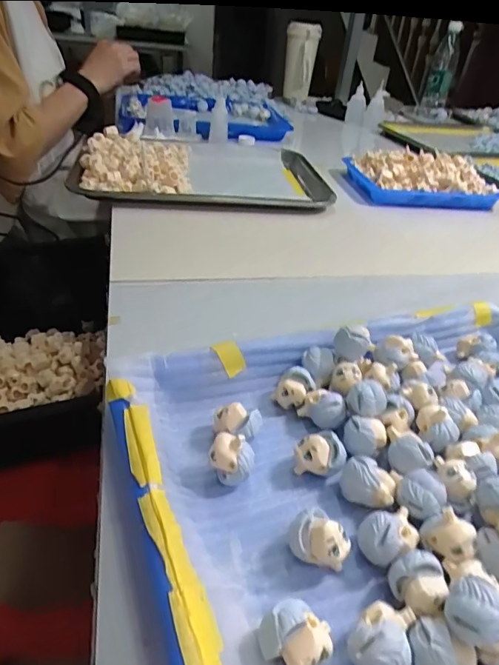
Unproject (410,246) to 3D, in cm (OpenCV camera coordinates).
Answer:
(25.9, -13.9, 74.0)

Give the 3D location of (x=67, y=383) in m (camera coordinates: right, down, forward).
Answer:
(-0.211, 0.060, 0.536)

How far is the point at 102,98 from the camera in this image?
0.89m

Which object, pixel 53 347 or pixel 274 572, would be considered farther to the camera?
pixel 53 347

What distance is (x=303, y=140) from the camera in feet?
4.19

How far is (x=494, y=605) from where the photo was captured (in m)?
0.18

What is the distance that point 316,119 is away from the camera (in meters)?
1.17

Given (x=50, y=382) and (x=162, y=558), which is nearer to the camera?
(x=162, y=558)

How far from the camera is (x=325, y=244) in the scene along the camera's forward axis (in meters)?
0.69

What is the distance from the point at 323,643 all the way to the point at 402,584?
1.85 inches

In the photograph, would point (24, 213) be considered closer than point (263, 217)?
No

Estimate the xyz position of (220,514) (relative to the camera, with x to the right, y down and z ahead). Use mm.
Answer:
(-15, 94, 238)

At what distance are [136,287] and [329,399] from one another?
22.6 centimetres

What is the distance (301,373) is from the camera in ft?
0.99

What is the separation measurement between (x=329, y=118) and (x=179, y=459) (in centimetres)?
115.1

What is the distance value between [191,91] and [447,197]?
25.61 inches

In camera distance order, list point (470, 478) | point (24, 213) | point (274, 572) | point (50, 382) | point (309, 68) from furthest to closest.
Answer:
point (309, 68)
point (24, 213)
point (50, 382)
point (470, 478)
point (274, 572)

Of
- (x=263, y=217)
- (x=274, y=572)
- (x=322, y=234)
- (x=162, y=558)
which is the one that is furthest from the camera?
(x=322, y=234)

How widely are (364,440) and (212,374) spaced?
0.10 meters

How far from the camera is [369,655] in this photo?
6.94 inches

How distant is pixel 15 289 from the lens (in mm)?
900

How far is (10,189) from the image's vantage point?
754 mm

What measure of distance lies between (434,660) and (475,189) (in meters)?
0.66
